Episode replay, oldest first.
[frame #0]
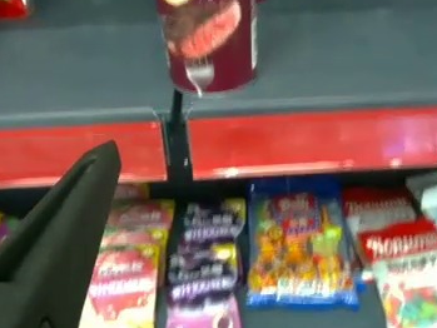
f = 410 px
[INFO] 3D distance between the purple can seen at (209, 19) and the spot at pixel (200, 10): 7 mm.
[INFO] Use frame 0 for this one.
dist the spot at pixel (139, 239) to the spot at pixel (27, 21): 370 mm.
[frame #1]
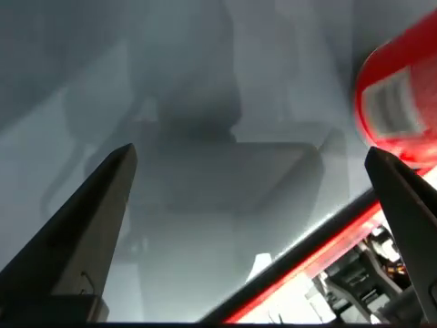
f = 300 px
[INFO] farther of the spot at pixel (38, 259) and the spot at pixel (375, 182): The spot at pixel (375, 182).
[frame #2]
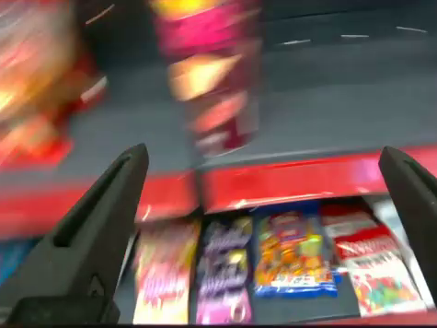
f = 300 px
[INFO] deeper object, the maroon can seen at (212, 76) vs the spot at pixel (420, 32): The spot at pixel (420, 32).
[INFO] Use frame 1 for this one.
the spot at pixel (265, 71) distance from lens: 158 mm.
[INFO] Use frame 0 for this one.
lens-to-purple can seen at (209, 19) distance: 251 mm.
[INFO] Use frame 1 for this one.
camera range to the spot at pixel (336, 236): 156 mm.
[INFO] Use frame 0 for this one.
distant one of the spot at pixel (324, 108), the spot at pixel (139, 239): The spot at pixel (139, 239).
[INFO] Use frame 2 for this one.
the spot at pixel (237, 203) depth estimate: 301 mm.
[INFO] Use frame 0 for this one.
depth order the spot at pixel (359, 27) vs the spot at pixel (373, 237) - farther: The spot at pixel (373, 237).
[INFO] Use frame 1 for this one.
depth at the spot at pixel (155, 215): 159 mm.
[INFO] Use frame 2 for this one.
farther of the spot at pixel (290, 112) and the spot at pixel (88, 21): The spot at pixel (88, 21).
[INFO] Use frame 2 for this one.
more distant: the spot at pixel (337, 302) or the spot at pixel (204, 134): The spot at pixel (337, 302).
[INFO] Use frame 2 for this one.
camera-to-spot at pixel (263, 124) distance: 347 mm.
